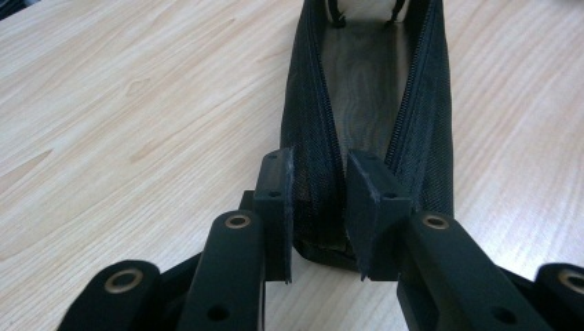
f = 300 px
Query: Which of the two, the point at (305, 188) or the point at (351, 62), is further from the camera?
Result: the point at (351, 62)
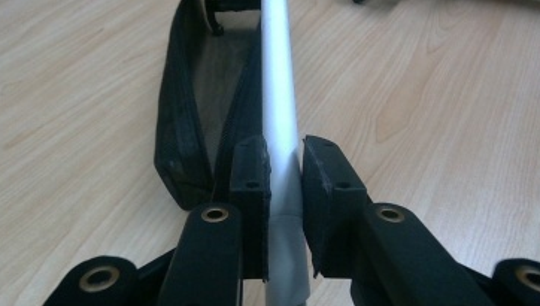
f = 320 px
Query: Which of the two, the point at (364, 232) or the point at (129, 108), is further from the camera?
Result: the point at (129, 108)
